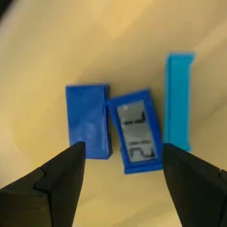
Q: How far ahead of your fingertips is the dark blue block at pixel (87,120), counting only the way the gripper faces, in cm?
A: 5.7 cm
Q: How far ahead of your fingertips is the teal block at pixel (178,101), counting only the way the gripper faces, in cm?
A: 2.6 cm
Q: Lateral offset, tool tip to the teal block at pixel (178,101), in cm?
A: 3.6 cm right
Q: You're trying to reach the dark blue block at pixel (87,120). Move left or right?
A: Left
